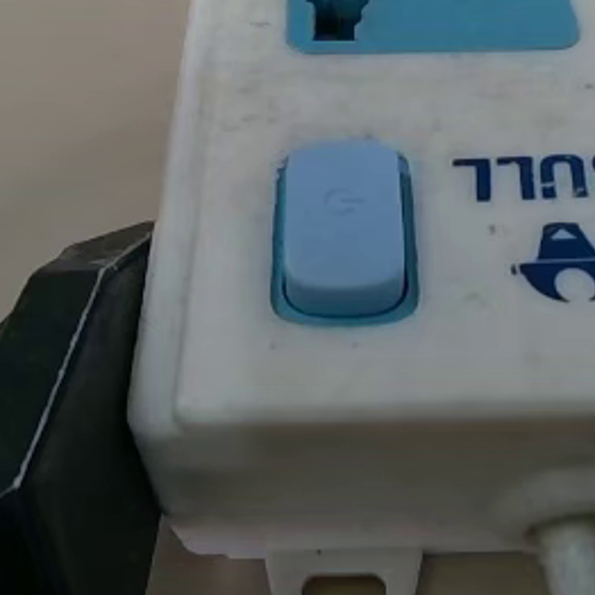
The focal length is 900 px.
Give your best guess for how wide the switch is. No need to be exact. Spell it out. eleven millimetres
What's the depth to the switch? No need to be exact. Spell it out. seventy-six millimetres
